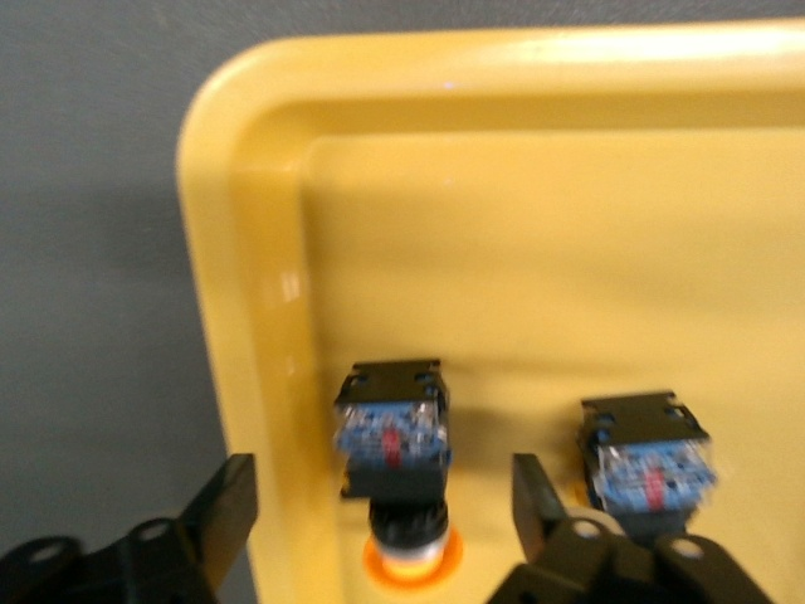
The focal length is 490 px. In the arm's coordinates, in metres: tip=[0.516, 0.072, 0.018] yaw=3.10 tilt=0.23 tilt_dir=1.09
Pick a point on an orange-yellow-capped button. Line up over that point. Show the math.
Orange-yellow-capped button: pixel (394, 439)
Where the gripper would land: (374, 480)
Offset right in the picture ≈ 0.008 m
Offset up in the picture ≈ 0.019 m
Picture right, in the arm's axes = (cos(yaw), sin(yaw)) = (cos(3.10), sin(3.10)) = (-0.999, 0.042)
Picture up, in the arm's axes = (-sin(yaw), cos(yaw)) = (-0.042, -0.999)
Move = offset right × picture right + offset up × picture up = 0.008 × (-0.999, 0.042) + 0.019 × (-0.042, -0.999) = (-0.009, -0.019) m
Goal = tip + move = (0.516, 0.072) + (-0.009, -0.019) = (0.507, 0.053) m
Length of the move = √((-0.009)² + (-0.019)²) = 0.021 m
Lined up to begin with (within 0.02 m)? 0.021 ≥ 0.02, so no
